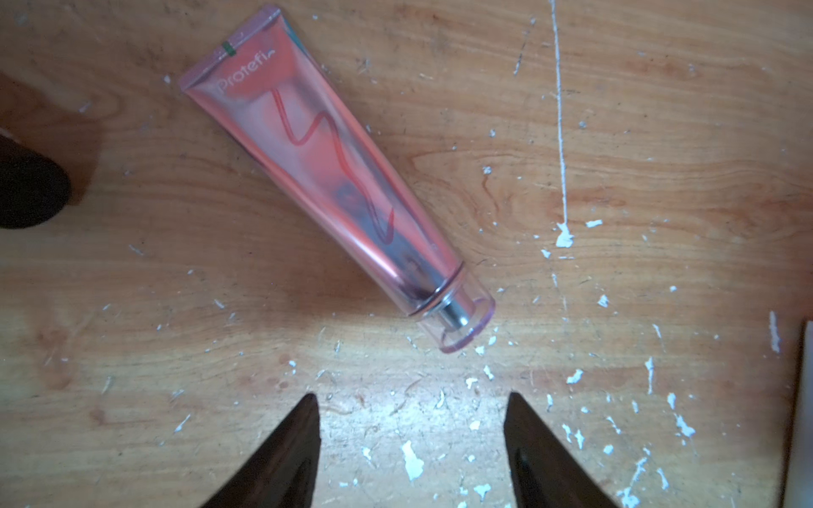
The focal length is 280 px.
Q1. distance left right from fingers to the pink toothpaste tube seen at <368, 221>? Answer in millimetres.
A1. 17 millimetres left

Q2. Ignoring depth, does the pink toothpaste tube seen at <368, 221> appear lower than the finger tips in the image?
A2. no

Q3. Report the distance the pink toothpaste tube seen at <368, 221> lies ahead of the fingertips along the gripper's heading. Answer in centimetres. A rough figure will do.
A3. ~5 centimetres

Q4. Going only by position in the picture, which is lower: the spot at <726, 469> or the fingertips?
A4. the spot at <726, 469>

